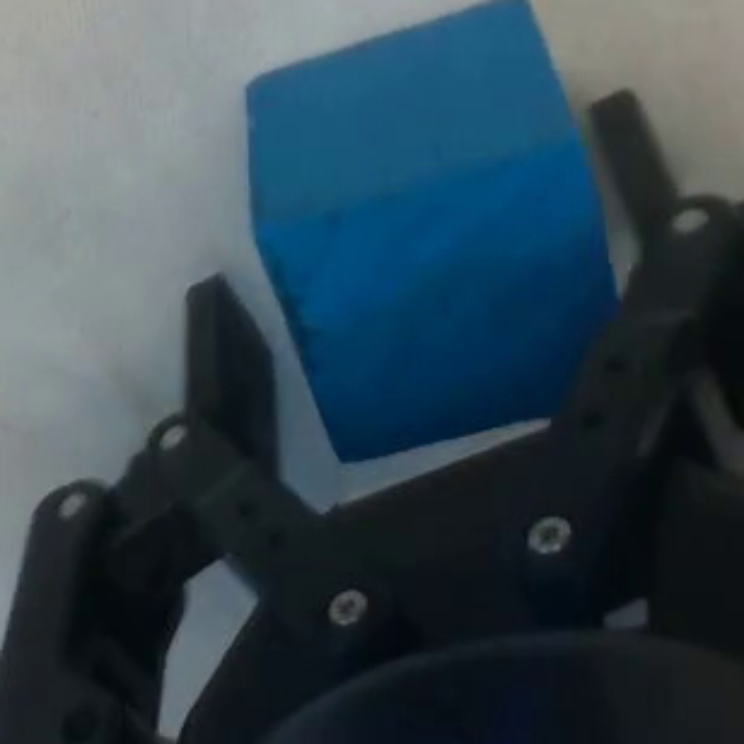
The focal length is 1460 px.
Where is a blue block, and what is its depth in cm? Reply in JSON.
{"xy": [428, 211], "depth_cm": 21.1}
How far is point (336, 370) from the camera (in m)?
0.23
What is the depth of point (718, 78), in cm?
25.2
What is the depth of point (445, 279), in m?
0.22
